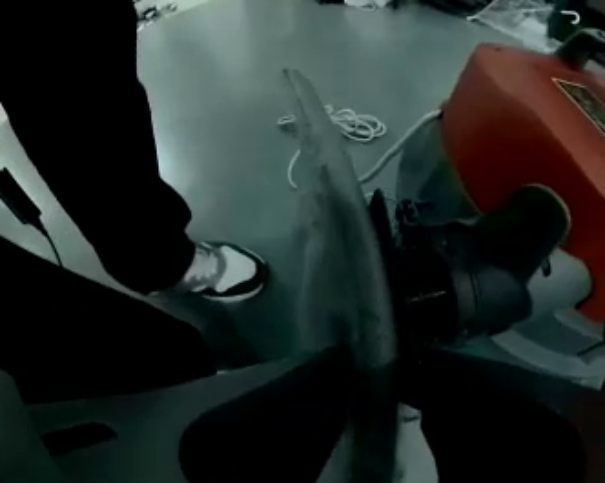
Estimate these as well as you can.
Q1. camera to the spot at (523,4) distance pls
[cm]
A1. 91.2

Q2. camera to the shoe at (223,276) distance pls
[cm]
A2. 53.7

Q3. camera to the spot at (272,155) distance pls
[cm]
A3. 71.5

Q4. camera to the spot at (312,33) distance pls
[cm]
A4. 109.2

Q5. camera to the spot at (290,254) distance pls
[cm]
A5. 57.9

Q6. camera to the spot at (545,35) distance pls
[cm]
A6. 108.3

